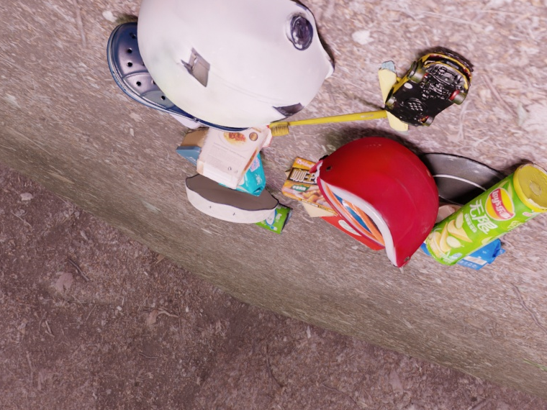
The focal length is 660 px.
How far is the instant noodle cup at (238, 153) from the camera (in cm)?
114.6
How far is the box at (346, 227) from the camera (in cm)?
143.4
